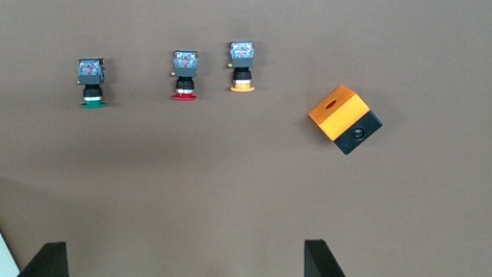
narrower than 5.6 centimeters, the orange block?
no
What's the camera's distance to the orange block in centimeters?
about 58.7 centimeters
